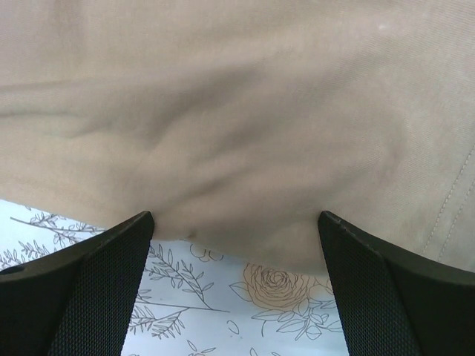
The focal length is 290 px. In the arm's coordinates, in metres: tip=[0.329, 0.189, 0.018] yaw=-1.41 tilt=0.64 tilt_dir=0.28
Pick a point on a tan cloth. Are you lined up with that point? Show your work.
Tan cloth: at (234, 119)
Where the gripper would land if lowered vertically: (235, 215)
Gap right in the image: about 0.000 m
Gap up in the image: about 0.050 m
Image right, in the arm's axes = (cos(yaw), sin(yaw)) = (cos(-1.41), sin(-1.41)) = (0.160, -0.987)
Image up, in the arm's axes = (-sin(yaw), cos(yaw)) = (0.987, 0.160)
Move = gap right * image right + gap up * image up = 0.000 * (0.160, -0.987) + 0.050 * (0.987, 0.160) = (0.049, 0.008) m
Target = tip + move = (0.329, 0.189) + (0.049, 0.008) = (0.378, 0.197) m
Length of the move = sqrt(0.049^2 + 0.008^2) = 0.050 m
Lined up (within 0.02 m)? 0.050 >= 0.02, so no
